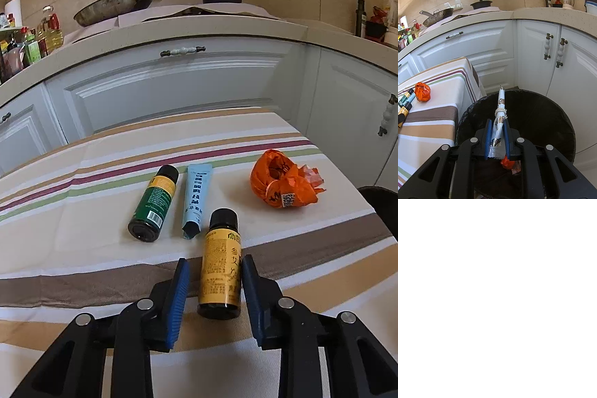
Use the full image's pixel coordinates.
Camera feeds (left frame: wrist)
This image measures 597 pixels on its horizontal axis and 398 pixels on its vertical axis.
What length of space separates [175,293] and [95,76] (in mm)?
587

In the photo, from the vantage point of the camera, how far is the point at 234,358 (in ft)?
0.30

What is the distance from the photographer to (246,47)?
19.16 inches

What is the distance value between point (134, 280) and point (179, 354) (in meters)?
0.06

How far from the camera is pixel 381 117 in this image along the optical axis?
34.8 cm

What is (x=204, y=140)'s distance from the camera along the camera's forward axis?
0.25m

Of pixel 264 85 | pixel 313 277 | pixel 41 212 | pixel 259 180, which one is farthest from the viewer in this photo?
pixel 264 85

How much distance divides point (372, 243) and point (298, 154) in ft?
0.42

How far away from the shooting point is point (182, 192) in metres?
0.19

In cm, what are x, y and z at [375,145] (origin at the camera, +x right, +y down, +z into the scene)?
(46.4, -15.5, 40.0)

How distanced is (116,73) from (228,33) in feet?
1.05

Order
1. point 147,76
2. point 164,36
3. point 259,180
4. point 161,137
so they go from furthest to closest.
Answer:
point 147,76 > point 164,36 > point 161,137 > point 259,180

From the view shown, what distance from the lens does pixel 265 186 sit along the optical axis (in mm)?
152

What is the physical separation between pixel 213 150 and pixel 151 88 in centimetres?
42.1

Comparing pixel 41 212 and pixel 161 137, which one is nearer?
pixel 41 212

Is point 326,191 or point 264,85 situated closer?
point 326,191

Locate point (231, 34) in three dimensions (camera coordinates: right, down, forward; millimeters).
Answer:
(79, -462, 447)

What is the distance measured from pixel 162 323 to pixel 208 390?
0.192ft

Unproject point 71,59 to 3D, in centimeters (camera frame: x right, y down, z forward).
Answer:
(-33.2, -36.1, 37.6)

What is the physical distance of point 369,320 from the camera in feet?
0.28

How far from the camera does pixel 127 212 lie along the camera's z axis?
175mm

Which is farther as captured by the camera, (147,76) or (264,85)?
(264,85)

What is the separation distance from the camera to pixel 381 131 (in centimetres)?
34.3
